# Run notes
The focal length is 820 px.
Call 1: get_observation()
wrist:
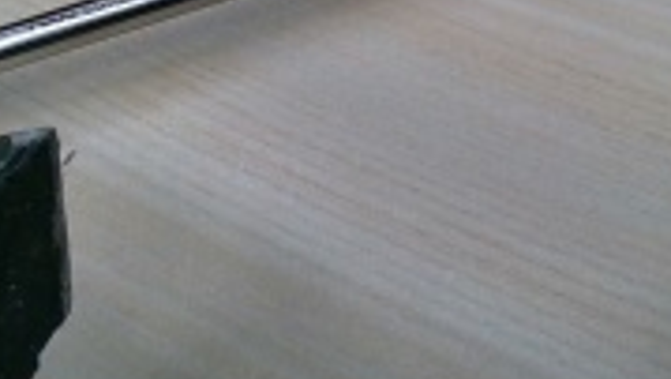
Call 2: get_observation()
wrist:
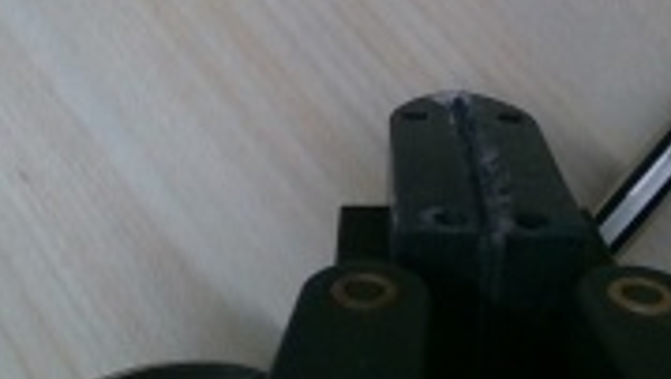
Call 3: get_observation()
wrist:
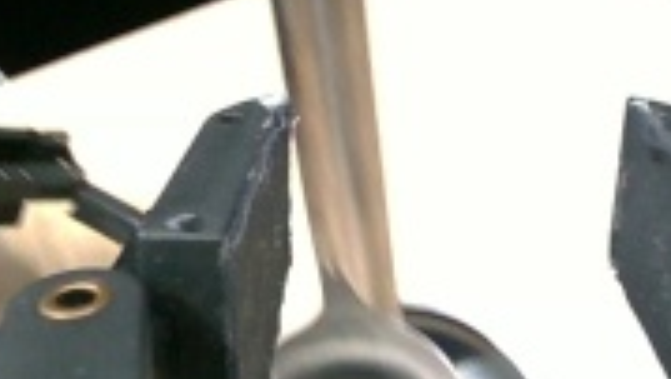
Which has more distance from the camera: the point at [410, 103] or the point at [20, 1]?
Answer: The point at [20, 1]
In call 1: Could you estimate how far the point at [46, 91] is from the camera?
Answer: 5.3 in
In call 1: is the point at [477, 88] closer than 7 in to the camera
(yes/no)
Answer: Yes
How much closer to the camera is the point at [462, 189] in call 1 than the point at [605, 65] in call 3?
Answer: 15.1 in
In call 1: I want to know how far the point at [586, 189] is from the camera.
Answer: 4.7 in
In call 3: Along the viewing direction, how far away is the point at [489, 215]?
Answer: 17.1 in
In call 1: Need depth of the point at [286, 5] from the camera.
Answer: 5.5 in
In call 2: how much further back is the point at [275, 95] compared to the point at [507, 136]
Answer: 1.4 in
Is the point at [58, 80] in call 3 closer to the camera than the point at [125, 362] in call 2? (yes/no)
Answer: No
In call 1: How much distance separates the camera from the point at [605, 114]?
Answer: 4.9 in
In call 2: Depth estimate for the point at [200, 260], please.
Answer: 4.8 in
